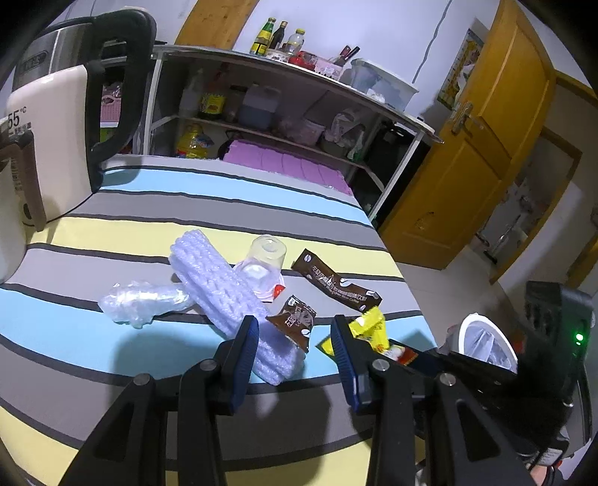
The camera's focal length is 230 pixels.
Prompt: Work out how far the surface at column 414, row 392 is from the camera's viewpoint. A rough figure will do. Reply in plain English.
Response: About 65 mm from the camera.

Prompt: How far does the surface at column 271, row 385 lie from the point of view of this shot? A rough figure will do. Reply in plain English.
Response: Close to 139 mm.

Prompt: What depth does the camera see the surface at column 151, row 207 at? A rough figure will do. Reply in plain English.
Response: 209 mm from the camera.

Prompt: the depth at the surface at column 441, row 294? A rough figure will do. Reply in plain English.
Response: It's roughly 1308 mm from the lens.

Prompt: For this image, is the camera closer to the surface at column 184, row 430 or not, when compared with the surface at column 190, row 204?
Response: yes

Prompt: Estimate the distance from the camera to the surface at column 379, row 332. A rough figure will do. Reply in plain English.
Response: Depth: 164 mm.

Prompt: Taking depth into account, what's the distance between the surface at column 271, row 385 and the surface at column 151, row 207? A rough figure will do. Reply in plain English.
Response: I get 212 mm.

